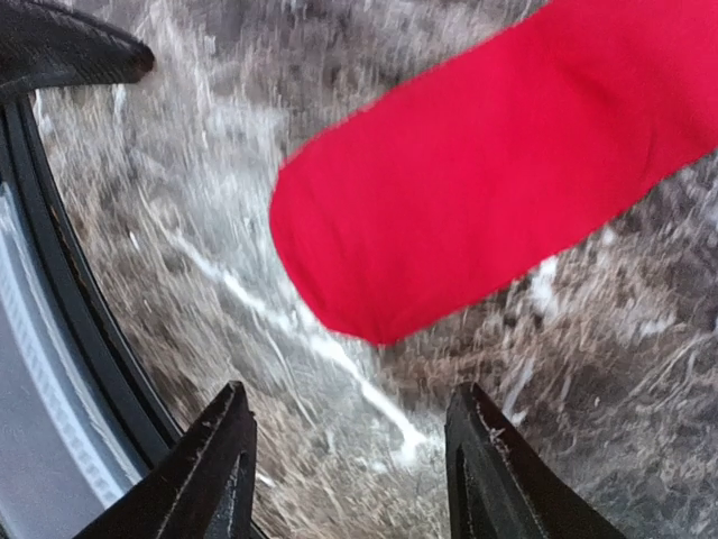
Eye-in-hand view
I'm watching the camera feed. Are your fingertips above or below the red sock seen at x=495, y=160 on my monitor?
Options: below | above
below
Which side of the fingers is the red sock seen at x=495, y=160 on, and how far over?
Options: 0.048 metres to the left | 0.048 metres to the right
0.048 metres to the right
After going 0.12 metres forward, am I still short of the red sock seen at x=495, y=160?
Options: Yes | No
No
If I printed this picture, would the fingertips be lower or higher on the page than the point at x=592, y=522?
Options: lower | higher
higher
